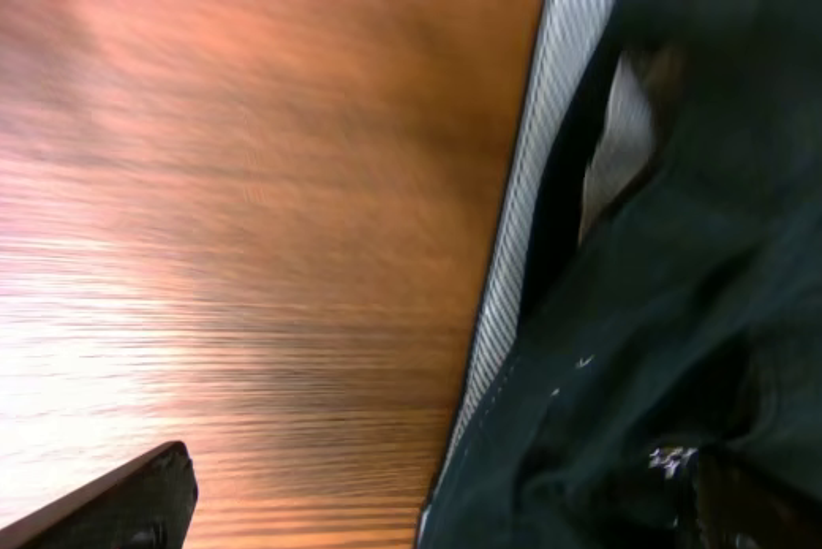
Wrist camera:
[request] How far does the black fabric at (x=756, y=285) lie from the point of view of this shot in centimeters? Format: JSON
[reply] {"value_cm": 17.2}
[request] How far left or right of the fingertips is the black fabric at (x=756, y=285) in centimeters? Format: JSON Positive means right.
[reply] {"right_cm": 10.5}
